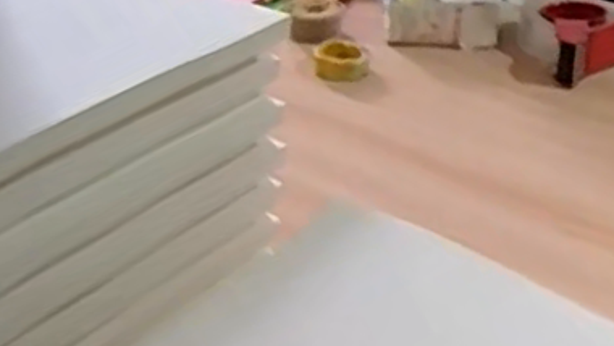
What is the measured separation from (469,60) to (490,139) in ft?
0.537

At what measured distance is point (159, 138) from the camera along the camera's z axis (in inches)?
22.78

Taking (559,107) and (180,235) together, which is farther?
(559,107)

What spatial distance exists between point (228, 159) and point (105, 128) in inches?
4.84

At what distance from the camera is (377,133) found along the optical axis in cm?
101.9

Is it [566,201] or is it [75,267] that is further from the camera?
[566,201]

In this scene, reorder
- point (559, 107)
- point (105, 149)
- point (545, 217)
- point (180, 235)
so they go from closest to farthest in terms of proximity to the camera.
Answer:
point (105, 149), point (180, 235), point (545, 217), point (559, 107)

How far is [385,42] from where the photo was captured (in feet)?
3.933

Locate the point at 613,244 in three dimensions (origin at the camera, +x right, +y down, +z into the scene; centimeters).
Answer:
(27.5, 6.3, 93.6)

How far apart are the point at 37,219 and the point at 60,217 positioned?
0.056ft

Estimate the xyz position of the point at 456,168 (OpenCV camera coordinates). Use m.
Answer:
(0.148, -0.005, 0.999)

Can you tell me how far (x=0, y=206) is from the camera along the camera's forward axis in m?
0.490

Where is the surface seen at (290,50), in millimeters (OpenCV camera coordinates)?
(-21, -148, 1157)

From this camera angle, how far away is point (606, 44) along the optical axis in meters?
1.172

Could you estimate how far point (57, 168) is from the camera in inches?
20.33

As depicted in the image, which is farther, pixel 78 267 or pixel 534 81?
pixel 534 81

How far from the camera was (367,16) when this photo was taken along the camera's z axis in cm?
125.7

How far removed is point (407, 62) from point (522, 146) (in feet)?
0.620

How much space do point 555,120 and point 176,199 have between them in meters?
0.593

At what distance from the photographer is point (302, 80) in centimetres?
111.8

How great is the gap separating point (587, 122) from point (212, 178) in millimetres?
577

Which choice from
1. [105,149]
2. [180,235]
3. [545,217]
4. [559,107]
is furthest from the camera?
[559,107]

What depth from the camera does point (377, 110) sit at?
105.9 cm
